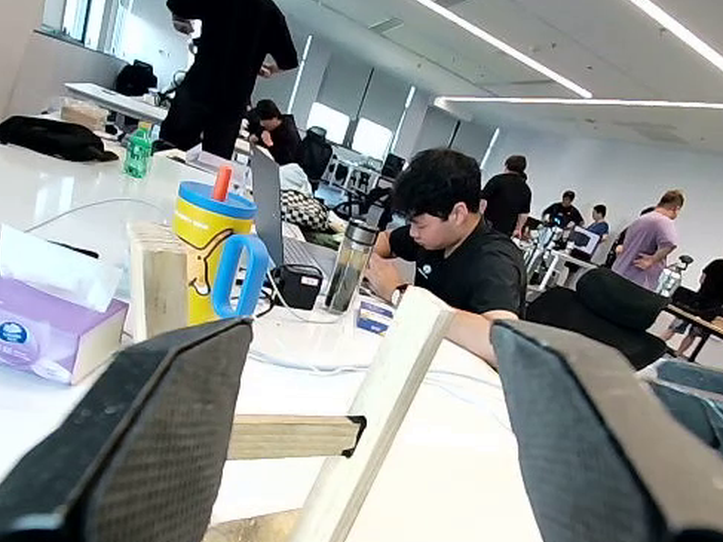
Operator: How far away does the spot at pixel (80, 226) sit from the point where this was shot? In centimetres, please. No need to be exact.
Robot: 76 centimetres
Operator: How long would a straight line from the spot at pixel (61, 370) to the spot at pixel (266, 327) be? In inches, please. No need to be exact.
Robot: 11 inches
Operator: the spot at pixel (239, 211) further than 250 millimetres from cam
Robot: yes
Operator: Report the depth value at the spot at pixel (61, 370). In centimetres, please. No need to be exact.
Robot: 41 centimetres
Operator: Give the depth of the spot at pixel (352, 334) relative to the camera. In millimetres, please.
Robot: 730 millimetres
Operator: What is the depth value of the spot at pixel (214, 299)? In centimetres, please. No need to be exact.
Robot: 46 centimetres
